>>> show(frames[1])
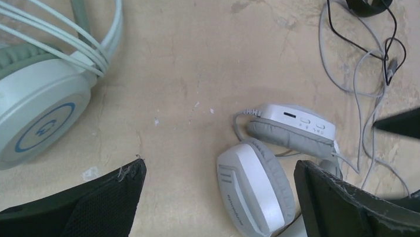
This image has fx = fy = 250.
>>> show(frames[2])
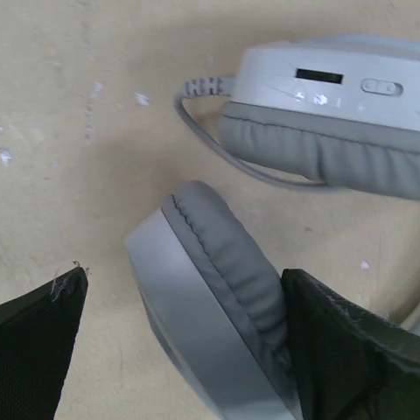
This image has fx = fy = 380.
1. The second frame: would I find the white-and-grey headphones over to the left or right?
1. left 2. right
2
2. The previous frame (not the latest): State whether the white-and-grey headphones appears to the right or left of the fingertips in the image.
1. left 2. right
2
